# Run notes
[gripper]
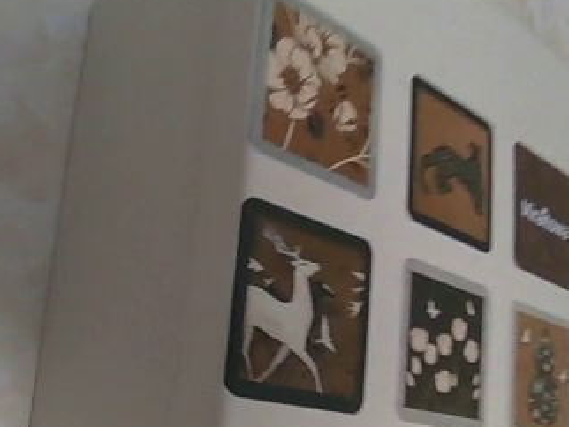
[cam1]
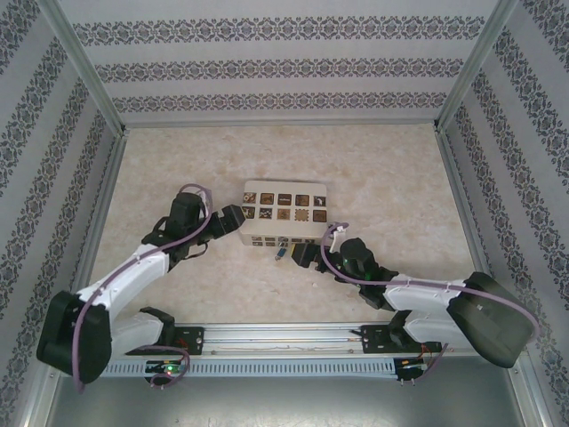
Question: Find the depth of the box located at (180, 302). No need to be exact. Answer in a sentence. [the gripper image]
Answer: By my estimate, the box located at (180, 302) is 6 inches from the camera.

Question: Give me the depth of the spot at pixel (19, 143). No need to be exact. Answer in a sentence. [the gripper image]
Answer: The spot at pixel (19, 143) is at a depth of 8 inches.

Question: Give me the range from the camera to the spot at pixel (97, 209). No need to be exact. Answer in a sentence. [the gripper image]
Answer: Measured from the camera, the spot at pixel (97, 209) is 7 inches away.

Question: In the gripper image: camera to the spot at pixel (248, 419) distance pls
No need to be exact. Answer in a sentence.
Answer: From where the picture was taken, the spot at pixel (248, 419) is about 5 inches away.

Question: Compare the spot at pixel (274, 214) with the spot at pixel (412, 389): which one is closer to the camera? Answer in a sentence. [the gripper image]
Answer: Comparing the spot at pixel (274, 214) with the spot at pixel (412, 389), the nearer to the camera is the spot at pixel (274, 214).

